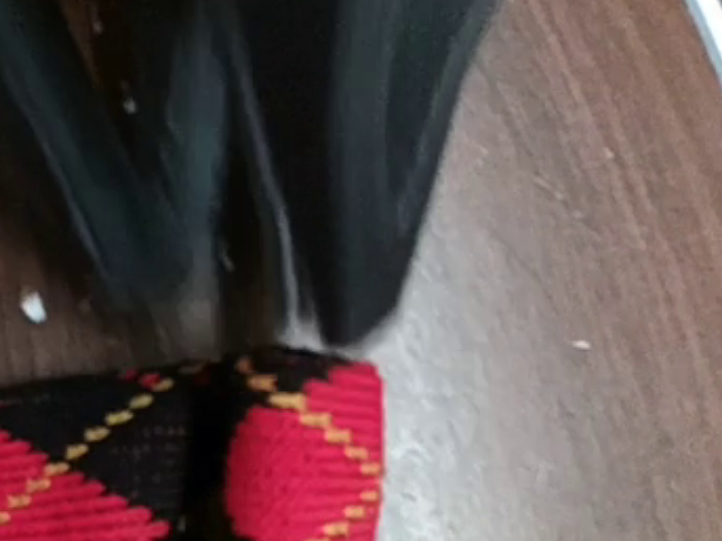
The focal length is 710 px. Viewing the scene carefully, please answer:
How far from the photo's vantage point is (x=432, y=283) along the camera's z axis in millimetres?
121

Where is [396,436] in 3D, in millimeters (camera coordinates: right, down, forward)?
(6, 27, 112)

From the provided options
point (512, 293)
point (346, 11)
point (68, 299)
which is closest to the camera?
point (346, 11)

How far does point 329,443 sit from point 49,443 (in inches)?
1.56

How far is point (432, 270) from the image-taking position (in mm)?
121

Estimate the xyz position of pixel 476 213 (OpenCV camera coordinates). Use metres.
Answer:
(0.021, -0.010, 0.128)

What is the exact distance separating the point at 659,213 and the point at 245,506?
4.27 inches

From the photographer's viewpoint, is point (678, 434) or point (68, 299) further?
point (678, 434)

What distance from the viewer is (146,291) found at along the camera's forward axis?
9.3cm

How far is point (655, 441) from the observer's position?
13.2cm

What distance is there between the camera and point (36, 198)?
100mm

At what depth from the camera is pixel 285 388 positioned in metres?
0.091

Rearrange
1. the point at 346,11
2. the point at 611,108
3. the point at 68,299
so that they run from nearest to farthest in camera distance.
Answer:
the point at 346,11 → the point at 68,299 → the point at 611,108

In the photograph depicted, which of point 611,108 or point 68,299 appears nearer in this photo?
point 68,299

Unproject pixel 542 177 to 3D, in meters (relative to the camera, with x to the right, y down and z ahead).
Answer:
(0.035, -0.018, 0.135)

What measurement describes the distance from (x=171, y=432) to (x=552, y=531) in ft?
0.229

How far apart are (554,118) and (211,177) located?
0.075 m

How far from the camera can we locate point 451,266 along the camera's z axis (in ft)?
0.403

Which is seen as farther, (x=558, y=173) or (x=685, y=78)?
(x=685, y=78)

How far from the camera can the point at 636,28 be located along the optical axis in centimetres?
15.9

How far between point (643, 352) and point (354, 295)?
3.39 inches

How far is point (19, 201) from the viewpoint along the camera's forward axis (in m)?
0.099

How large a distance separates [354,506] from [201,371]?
3.0 cm
